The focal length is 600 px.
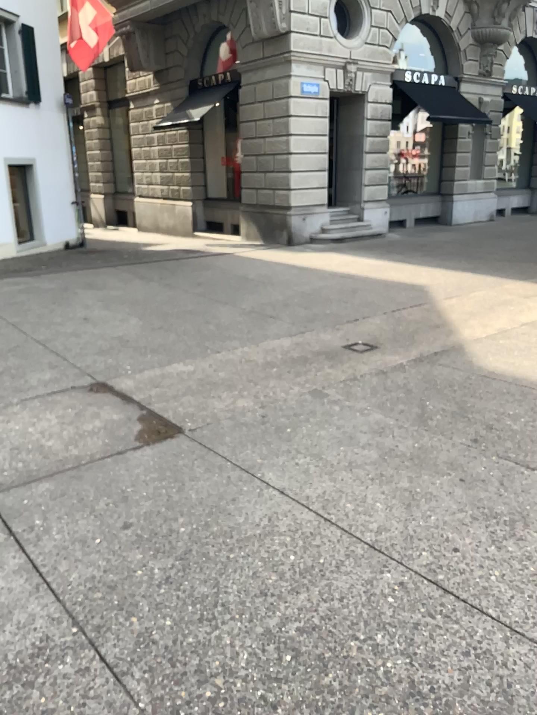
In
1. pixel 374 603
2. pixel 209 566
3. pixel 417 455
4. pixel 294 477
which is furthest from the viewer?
pixel 417 455

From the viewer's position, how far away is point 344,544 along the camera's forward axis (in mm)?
2484

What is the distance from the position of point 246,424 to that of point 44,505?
1292 millimetres

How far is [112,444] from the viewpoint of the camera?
3.45 meters

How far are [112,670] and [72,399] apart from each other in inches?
96.1

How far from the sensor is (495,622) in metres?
2.05

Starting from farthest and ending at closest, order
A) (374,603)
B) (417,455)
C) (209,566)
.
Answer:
(417,455) → (209,566) → (374,603)

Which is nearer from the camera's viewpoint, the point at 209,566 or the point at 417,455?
the point at 209,566

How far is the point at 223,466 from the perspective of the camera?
3.17m

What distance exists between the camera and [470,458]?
319 cm

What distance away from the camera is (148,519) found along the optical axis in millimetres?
2693

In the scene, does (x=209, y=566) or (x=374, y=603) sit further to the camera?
(x=209, y=566)

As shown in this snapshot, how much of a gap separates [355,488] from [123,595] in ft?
3.96

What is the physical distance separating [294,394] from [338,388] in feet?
1.09

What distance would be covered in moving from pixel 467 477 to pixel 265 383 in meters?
1.76

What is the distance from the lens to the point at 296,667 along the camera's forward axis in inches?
74.7

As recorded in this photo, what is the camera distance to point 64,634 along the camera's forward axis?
205cm

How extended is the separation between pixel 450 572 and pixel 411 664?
501 mm

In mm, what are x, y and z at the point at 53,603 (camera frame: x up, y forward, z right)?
(-924, 2189, -780)

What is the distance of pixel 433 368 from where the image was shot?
15.0 feet

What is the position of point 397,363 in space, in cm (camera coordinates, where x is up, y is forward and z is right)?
(-11, 472, 102)

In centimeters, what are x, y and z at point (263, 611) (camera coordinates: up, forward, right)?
(-93, 212, -2)
